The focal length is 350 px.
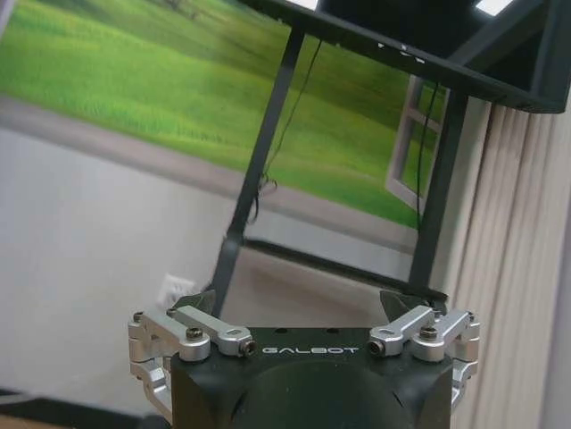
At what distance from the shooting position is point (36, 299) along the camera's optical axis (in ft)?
2.974

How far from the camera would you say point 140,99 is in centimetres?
99.5

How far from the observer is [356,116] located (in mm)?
1116

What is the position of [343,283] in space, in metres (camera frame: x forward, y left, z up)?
(1.062, -0.190, -0.201)

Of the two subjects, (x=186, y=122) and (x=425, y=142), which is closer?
(x=186, y=122)

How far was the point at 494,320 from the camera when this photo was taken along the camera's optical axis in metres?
0.983

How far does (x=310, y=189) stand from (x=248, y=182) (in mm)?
238

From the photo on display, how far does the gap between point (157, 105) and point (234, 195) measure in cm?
33.9

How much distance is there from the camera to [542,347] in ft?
3.290

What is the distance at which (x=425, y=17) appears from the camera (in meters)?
0.890

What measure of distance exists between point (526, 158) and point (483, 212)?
0.767ft

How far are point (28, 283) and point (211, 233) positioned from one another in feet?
1.597

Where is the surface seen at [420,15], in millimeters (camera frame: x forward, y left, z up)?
(888, -357, 517)

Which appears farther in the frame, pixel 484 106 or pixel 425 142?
pixel 425 142

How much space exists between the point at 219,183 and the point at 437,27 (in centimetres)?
71.1

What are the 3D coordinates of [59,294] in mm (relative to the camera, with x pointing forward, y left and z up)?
(917, 585, -203)

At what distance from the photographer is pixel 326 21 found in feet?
2.793

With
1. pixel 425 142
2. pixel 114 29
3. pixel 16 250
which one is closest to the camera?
pixel 16 250

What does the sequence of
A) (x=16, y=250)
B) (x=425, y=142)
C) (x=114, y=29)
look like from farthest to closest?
(x=425, y=142), (x=114, y=29), (x=16, y=250)

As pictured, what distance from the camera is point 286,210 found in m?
1.049

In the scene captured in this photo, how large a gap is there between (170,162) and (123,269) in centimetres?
32.4

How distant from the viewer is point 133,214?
38.08 inches

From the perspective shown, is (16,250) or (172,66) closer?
(16,250)
